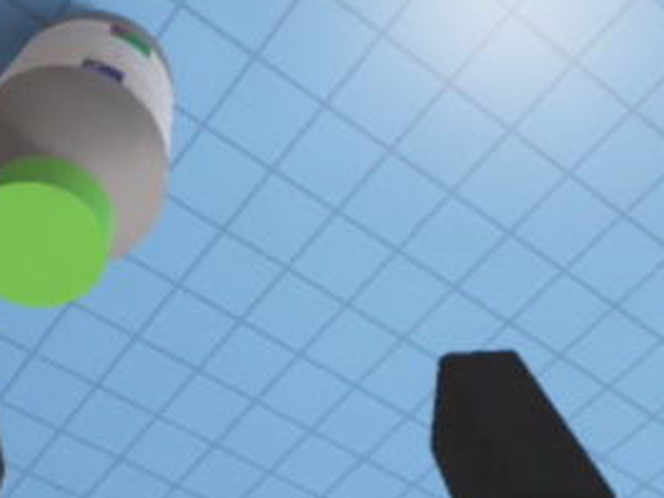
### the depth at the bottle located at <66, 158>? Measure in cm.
14.4 cm

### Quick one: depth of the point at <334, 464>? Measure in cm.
33.8 cm

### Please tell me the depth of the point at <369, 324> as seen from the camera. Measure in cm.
29.9 cm

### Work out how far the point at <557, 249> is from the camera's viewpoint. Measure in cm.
29.5 cm

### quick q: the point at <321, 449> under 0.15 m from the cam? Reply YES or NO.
NO

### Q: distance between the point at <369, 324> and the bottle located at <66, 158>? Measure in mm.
177 mm

